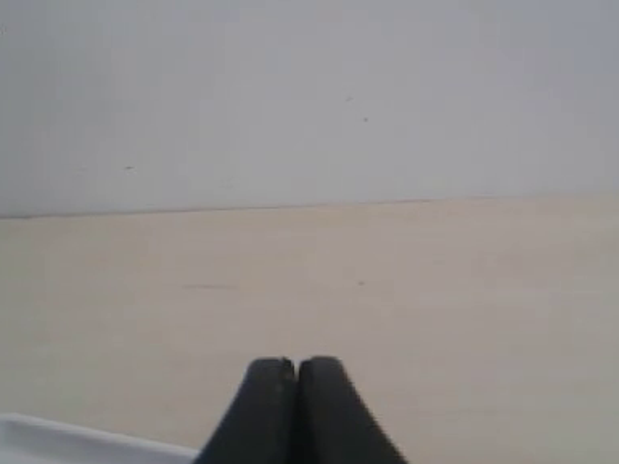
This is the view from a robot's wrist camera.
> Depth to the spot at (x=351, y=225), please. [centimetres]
Depth: 68.9 centimeters.
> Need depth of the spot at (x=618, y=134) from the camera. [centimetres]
Its depth is about 71.1 centimeters.
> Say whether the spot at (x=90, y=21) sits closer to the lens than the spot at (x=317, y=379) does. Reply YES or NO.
NO.
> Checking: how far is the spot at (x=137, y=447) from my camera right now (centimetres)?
It's roughly 42.3 centimeters from the lens.
